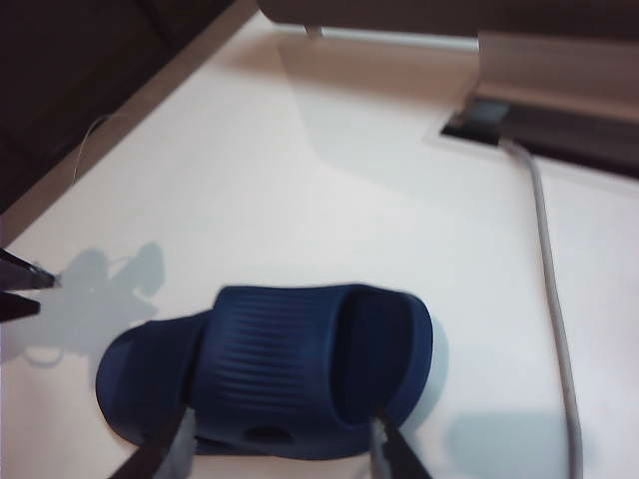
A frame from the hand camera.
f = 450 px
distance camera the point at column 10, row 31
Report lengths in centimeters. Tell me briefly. Around 204.6 centimeters.
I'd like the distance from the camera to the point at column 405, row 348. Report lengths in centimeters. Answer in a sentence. The point at column 405, row 348 sits about 28.6 centimeters away.
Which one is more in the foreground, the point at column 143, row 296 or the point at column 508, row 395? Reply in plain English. The point at column 508, row 395, by the look of it.
